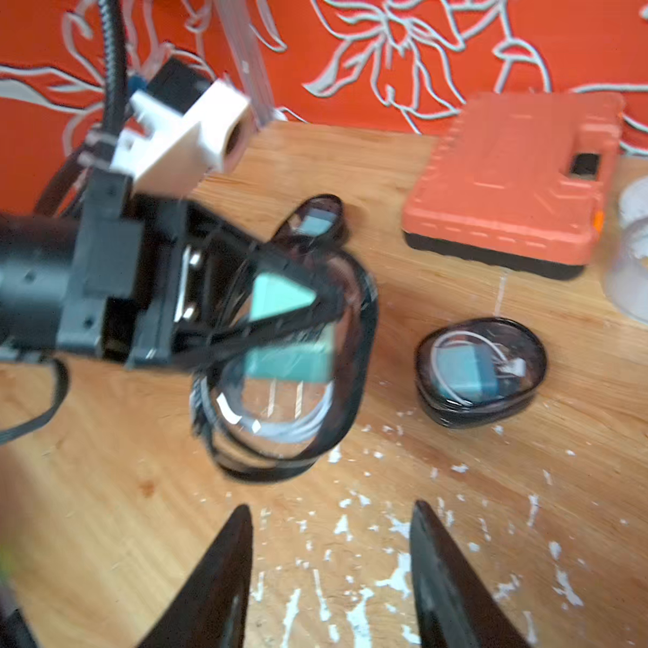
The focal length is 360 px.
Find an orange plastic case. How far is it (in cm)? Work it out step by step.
Location: (507, 196)
Opposite edges: (433, 153), (606, 190)
Span in pixels = sqrt((606 - 433)^2 + (190 - 153)^2) = 177 px
Real span ≈ 18.6 cm
Distance from the camera = focal length * real span / span in pixels = 360 * 18.6 / 177 = 37.8 cm
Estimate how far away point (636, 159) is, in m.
0.454
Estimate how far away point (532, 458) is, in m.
0.279
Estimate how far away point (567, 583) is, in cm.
23.1
